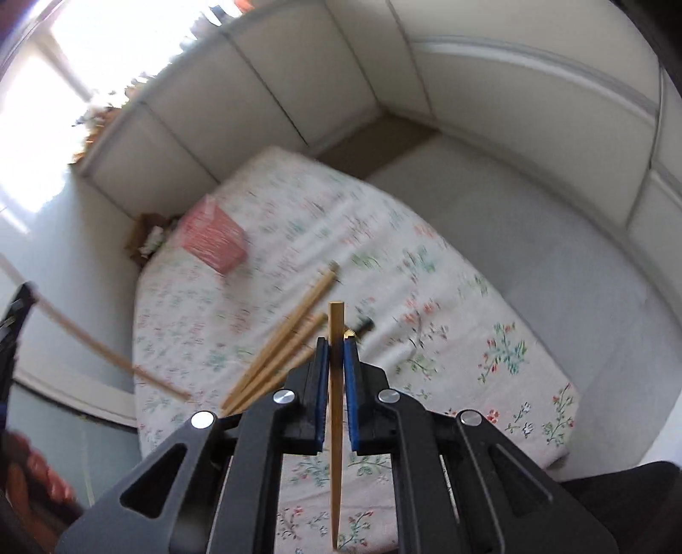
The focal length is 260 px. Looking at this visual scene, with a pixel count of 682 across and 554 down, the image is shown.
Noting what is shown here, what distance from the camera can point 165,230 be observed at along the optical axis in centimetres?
77.8

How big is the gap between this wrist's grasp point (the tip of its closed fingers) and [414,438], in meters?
0.08

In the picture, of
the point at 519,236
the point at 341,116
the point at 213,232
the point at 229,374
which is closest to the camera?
the point at 229,374

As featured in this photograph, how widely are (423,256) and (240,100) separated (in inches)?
38.33

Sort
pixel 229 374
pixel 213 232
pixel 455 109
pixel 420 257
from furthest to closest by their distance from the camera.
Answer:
pixel 455 109, pixel 213 232, pixel 229 374, pixel 420 257

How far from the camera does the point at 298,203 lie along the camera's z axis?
1.428 feet

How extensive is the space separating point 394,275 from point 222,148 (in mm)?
975

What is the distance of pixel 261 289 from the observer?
367mm

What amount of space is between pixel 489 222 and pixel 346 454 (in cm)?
63.6

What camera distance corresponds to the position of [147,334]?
1.543 ft

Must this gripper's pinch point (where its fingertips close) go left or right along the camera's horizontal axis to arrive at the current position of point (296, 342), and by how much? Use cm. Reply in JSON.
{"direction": "left", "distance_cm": 4.5}

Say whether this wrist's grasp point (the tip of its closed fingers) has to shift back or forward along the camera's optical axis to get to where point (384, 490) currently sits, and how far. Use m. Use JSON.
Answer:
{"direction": "forward", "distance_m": 0.040}

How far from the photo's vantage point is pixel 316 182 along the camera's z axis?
44.2 centimetres

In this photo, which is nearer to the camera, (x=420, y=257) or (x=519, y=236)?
(x=420, y=257)

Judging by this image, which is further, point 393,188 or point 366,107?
point 366,107

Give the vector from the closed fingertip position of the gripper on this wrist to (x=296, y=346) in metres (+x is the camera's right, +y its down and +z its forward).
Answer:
(-0.046, 0.035, 0.157)

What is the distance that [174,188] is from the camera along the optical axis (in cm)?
90.4

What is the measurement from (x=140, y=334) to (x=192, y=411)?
0.31 metres

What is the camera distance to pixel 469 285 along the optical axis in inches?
9.01

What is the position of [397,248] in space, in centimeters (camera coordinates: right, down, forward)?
(7.0, -3.9, 29.0)

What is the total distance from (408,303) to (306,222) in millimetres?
219

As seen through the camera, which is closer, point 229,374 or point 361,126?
point 229,374

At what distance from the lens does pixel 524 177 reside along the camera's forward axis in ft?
1.95

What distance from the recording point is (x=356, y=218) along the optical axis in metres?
0.35

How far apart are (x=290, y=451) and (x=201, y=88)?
3.640 ft

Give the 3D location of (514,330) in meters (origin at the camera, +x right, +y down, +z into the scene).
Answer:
(0.155, 0.042, 0.186)

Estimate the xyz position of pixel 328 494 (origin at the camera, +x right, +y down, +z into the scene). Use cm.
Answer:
(-0.7, 19.7, 18.5)
